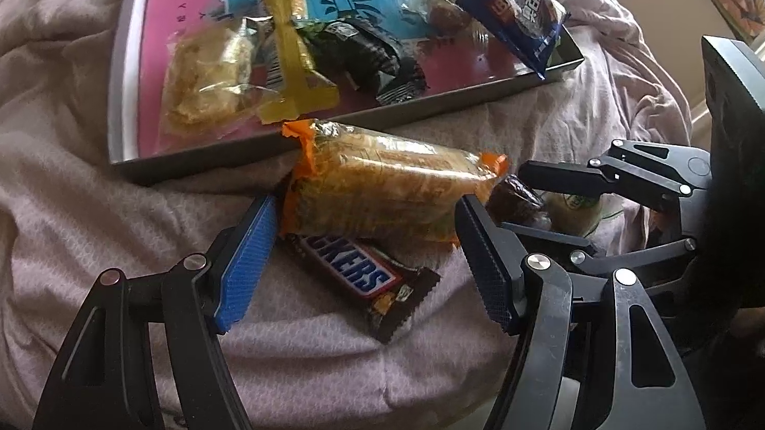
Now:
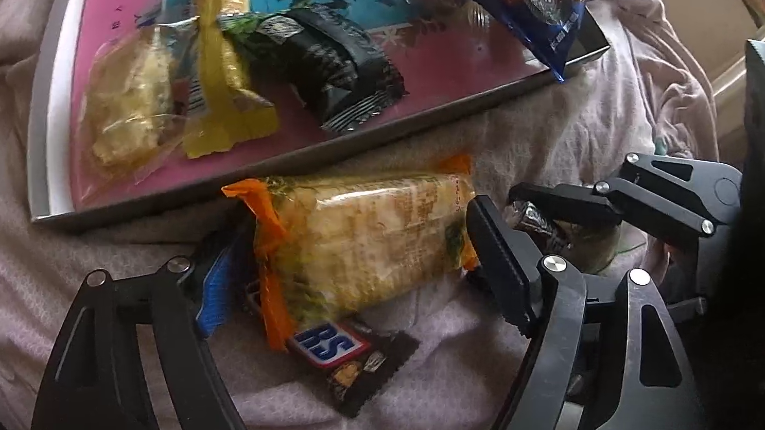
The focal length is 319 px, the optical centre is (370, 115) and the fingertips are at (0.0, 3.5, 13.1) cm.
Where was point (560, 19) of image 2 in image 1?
[542, 34]
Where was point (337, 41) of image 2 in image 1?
[385, 42]
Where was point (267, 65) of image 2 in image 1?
[329, 57]
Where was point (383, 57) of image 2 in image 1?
[413, 58]
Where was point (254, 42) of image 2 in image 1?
[321, 39]
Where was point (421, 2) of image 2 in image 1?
[437, 22]
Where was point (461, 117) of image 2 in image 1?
[467, 106]
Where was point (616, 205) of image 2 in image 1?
[607, 175]
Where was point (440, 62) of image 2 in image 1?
[451, 67]
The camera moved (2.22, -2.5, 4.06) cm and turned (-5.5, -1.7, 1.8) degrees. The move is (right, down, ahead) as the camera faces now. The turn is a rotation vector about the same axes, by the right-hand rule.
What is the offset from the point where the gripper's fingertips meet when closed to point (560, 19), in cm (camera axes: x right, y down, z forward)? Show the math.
In image 1: (542, 34)
Lens distortion: large, but it has little effect on this depth
Corrected for the turn = (542, 34) rotated by (5.5, 1.7, -1.8) degrees = (557, -7)
Shift in y = -7 - 19 = -26 px
Pixels from centre = -7 - 115 = -122 px
Depth = (focal length * move down - pixels from centre * move ahead) / shift = (319 * (-2.5) - (-122) * 4.06) / (-26) = (-797.5 - (-495.32)) / (-26) = -302.18 / (-26) = 11.6 cm
Right of the camera ~ 8.3 cm
Down from the camera ~ -4.2 cm
From the fingertips = (right, down, depth) - fingertips = (8.3, -4.2, 11.6) - (0.0, 3.5, 13.1) = (8.3, -7.7, -1.5) cm
Would the fingertips close on that exact spot? no
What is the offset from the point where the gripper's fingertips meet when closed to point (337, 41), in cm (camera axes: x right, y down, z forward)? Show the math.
In image 1: (385, 42)
Lens distortion: small
Corrected for the turn = (385, 42) rotated by (5.5, 1.7, -1.8) degrees = (392, 8)
Shift in x = 392 - 337 = 55 px
Pixels from centre = 392 - 370 = 22 px
Depth = (focal length * move right - pixels from centre * move ahead) / shift = (319 * 2.22 - 22 * 4.06) / 55 = (708.18 - 89.32) / 55 = 618.86 / 55 = 11.3 cm
Right of the camera = (x - centre x) * depth / focal length = (337 - 370) * 11.3 / 319 = -1.2 cm
Down from the camera = (y - centre y) * depth / focal length = (41 - 115) * 11.3 / 319 = -2.6 cm
From the fingertips = (right, down, depth) - fingertips = (-1.2, -2.6, 11.3) - (0.0, 3.5, 13.1) = (-1.2, -6.1, -1.8) cm
Would the fingertips close on that exact spot? no
